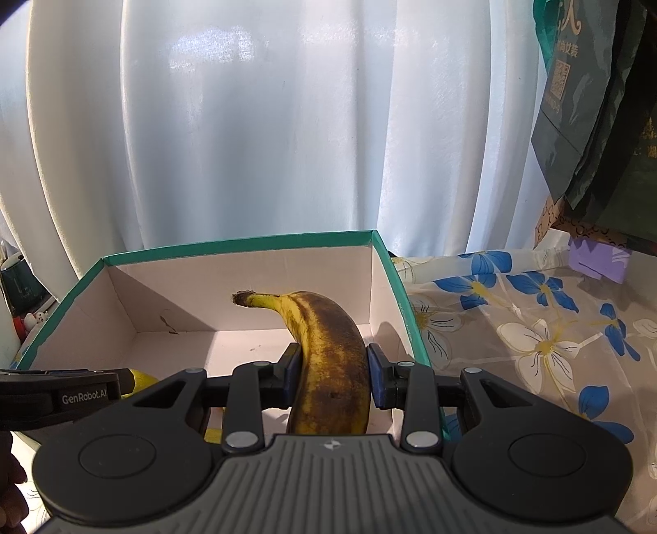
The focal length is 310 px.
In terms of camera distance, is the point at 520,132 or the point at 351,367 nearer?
the point at 351,367

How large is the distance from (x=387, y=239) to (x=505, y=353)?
25.0 centimetres

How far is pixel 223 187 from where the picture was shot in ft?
1.224

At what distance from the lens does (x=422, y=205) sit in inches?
16.48

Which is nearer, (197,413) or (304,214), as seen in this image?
(197,413)

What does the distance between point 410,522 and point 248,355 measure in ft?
0.899

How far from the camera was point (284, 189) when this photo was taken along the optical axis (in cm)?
39.5

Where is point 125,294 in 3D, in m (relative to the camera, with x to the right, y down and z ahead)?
(-0.230, 0.019, 0.284)

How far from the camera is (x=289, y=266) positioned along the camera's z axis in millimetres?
276

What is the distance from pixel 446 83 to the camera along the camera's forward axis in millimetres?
310

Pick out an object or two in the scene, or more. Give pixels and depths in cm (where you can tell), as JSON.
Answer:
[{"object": "purple box", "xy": [597, 258]}, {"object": "brown-spotted banana", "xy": [325, 348], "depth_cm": 12.4}, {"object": "flowered tablecloth", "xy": [534, 328], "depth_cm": 29.2}]

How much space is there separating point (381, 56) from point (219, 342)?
1.261 feet

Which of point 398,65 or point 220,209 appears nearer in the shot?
point 398,65

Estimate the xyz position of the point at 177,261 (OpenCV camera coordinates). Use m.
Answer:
(-0.150, -0.015, 0.268)

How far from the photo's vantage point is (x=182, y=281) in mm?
281

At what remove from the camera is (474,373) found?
86 millimetres

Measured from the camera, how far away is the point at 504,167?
0.385 metres

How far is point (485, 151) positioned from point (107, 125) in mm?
521
